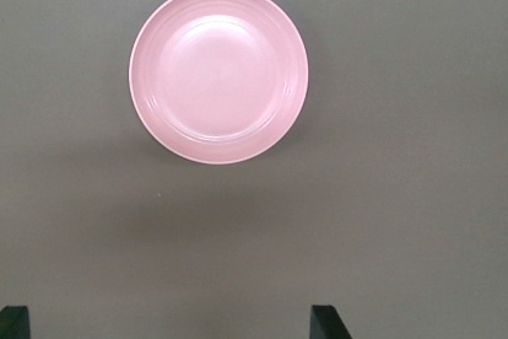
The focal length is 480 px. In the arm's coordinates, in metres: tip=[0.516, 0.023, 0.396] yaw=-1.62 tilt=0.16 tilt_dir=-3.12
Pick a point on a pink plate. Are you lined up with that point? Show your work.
Pink plate: pixel (217, 64)
Where the gripper would land: (188, 107)
Error right in the image ≈ 0.036 m
Error up in the image ≈ 0.048 m
Image right, in the arm's axes = (cos(yaw), sin(yaw)) = (cos(-1.62), sin(-1.62)) = (-0.049, -0.999)
Image up, in the arm's axes = (-sin(yaw), cos(yaw)) = (0.999, -0.049)
Move = error right * image right + error up * image up = 0.036 * (-0.049, -0.999) + 0.048 * (0.999, -0.049) = (0.046, -0.038) m
Goal = tip + move = (0.516, 0.023) + (0.046, -0.038) = (0.562, -0.015) m
Length of the move = sqrt(0.046^2 + (-0.038)^2) = 0.060 m
Lined up (within 0.02 m)? 0.060 >= 0.02, so no
